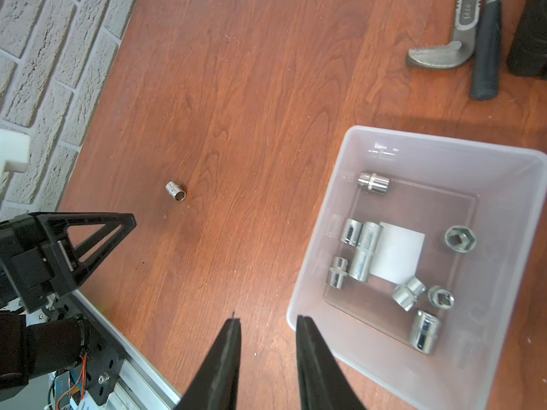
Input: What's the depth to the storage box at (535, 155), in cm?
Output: 12.7
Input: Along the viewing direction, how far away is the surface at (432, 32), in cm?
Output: 23.1
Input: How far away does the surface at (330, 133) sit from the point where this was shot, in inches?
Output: 10.0
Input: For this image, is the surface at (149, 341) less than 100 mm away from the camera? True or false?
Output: false
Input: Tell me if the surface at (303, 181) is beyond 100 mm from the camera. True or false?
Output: true
